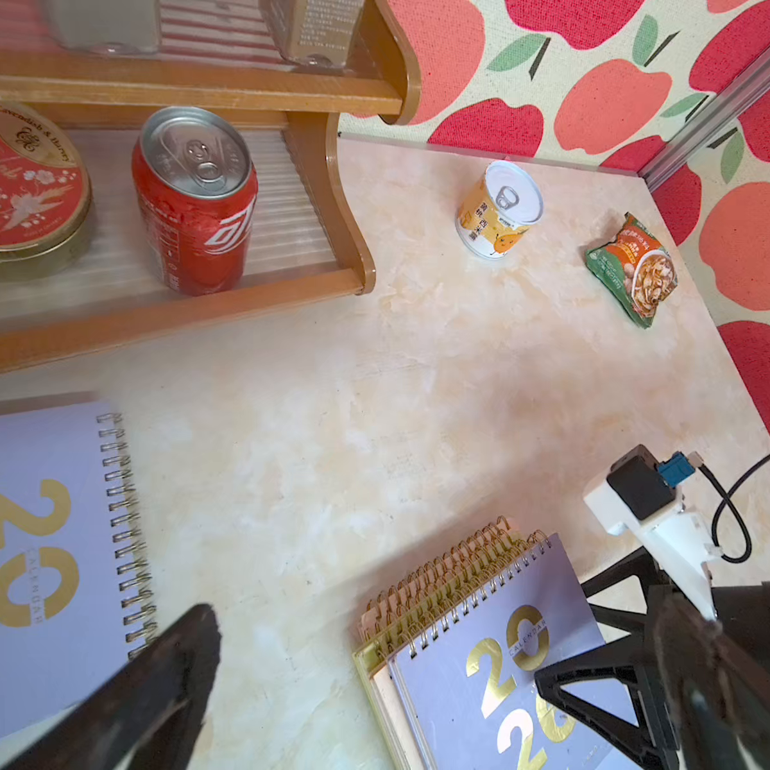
1. In the end effector's frame, what displacement reaches the round tin seen at <500, 210>? No need to be exact. Tell me briefly.
Shift 3 inches to the right, 1 inch up and 15 inches forward.
2. how far is the cola can seen at <196, 180> away from the gripper tips
No need to be exact. Tell me briefly.
Estimated at 9 inches.
